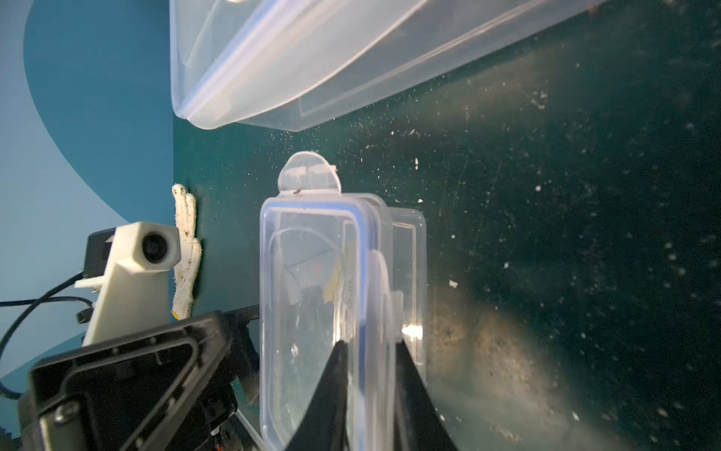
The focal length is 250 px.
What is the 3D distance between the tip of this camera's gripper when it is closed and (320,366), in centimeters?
5.3

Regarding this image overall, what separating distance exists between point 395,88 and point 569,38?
0.263ft

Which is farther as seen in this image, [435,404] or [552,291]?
[435,404]

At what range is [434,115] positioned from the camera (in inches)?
5.27

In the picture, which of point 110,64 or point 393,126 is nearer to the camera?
point 393,126

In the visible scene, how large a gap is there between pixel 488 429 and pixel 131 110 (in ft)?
2.335

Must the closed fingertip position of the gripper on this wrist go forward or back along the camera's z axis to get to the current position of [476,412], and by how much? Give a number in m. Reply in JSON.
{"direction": "forward", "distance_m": 0.024}

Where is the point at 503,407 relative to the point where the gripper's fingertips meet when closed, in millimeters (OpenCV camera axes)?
(62, 29, 16)

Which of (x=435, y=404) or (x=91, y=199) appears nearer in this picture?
(x=435, y=404)

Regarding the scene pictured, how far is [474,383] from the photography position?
4.72 inches

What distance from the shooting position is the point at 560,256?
0.098 m

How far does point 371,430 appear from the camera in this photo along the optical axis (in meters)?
0.081

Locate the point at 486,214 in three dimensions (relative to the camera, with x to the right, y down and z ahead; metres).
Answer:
(0.057, 0.000, 0.117)

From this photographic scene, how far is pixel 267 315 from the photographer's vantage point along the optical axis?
15.7 centimetres

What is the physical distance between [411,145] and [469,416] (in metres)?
0.130

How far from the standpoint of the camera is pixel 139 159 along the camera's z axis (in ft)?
1.692

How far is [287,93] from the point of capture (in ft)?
0.355

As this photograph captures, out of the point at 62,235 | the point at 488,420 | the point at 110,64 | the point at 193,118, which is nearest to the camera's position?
the point at 488,420

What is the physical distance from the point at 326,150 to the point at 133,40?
1.987ft

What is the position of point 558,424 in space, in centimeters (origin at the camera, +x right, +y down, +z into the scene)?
(7.7, 7.7, 9.9)

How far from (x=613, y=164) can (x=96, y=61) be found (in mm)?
748

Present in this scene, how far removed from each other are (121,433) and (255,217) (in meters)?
0.182

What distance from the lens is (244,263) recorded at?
0.955ft

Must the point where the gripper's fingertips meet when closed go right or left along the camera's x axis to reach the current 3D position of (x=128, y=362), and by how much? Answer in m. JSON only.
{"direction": "left", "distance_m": 0.111}

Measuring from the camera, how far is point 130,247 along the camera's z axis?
0.513ft

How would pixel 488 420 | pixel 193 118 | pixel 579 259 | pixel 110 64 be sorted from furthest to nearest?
pixel 110 64, pixel 193 118, pixel 488 420, pixel 579 259

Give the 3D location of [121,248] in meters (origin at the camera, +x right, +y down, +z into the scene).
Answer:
(-0.150, 0.020, 0.157)
